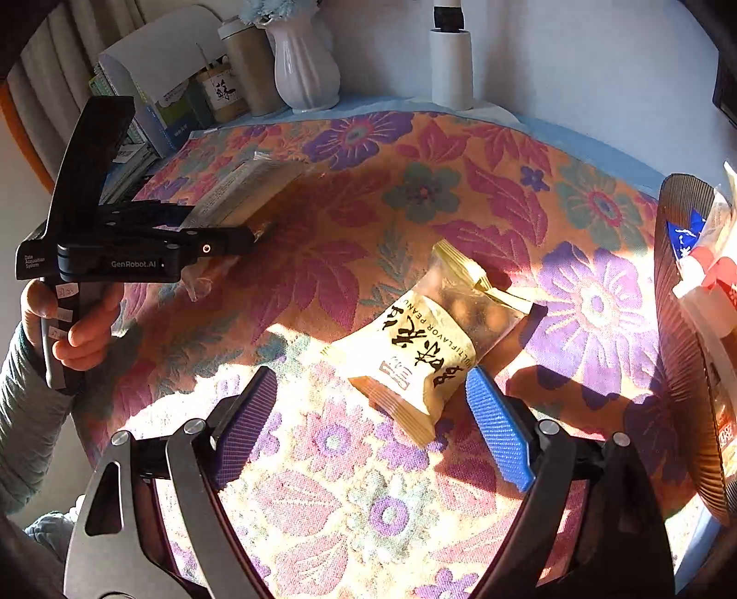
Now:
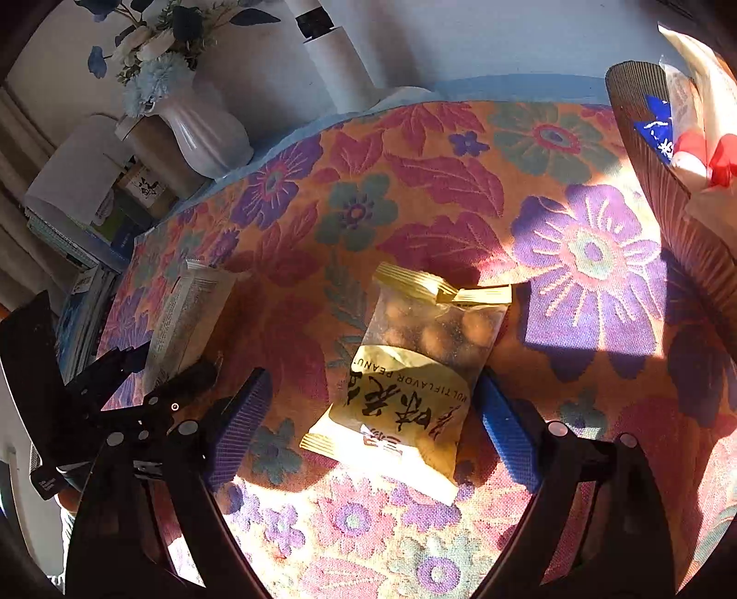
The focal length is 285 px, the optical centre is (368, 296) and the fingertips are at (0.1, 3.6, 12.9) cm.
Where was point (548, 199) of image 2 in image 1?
[579, 249]
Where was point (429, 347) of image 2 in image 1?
[458, 315]
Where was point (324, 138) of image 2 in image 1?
[416, 119]
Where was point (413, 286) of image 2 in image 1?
[460, 268]
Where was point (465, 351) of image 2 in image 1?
[482, 331]
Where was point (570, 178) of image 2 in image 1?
[603, 242]
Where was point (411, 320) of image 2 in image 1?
[450, 290]
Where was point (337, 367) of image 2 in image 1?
[368, 306]
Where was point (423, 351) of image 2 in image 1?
[452, 315]
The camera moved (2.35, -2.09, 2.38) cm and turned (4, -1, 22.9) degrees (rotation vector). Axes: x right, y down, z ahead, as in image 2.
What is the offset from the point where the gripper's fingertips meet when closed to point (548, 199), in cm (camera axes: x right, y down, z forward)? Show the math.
Match in image 1: (579, 249)
Lens distortion: too large to triangulate
Depth by eye ~ 14.2 cm
Right of the camera ~ 11.0 cm
Down from the camera ~ -6.0 cm
Offset = (right, down, depth) - fingertips = (11.0, -6.0, 14.2) - (0.1, 3.6, 12.9) = (10.9, -9.6, 1.3) cm
Between the fingers? no
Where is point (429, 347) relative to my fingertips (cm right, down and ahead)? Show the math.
Match in image 1: (458, 315)
Lens distortion: small
With the camera's turn undone = (458, 315) rotated by (-4, 1, -22.9) degrees = (468, 297)
Shift in y = 297 - 347 = -50 px
Pixels from centre = 297 - 296 = 1 px
Depth = (focal length * move down - pixels from centre * move ahead) / shift = (285 * (-2.09) - 1 * 2.38) / (-50) = (-595.65 - 2.38) / (-50) = -598.03 / (-50) = 12.0 cm
Right of the camera = (x - centre x) * depth / focal length = (429 - 368) * 12.0 / 285 = 2.6 cm
Down from the camera = (y - centre y) * depth / focal length = (347 - 296) * 12.0 / 285 = 2.1 cm
Offset = (right, down, depth) - fingertips = (2.6, 2.1, 12.0) - (0.1, 3.6, 12.9) = (2.5, -1.5, -0.9) cm
Between the fingers? maybe
